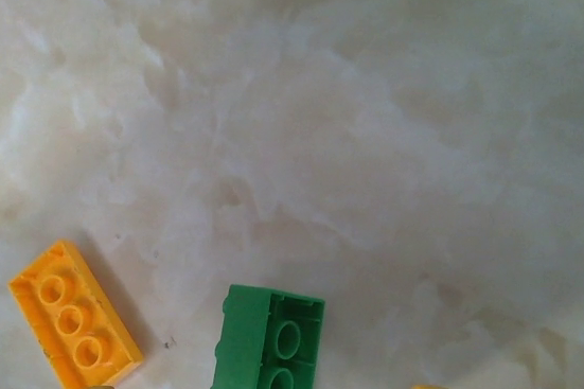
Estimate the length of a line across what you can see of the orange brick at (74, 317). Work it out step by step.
True size ≈ 3.4 cm
Endpoints: (38, 340), (107, 298)
Size in pixels = √((107 - 38)² + (340 - 298)²) = 81 px
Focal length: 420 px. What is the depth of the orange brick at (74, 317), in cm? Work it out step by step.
Depth = focal length · true size / size in pixels = 420 · 3.4 / 81 = 17.6 cm
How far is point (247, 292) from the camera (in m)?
0.141
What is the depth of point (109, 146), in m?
0.197
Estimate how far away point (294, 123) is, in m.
0.178
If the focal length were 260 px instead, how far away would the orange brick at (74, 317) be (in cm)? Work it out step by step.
Depth = focal length · true size / size in pixels = 260 · 3.4 / 81 = 10.9 cm
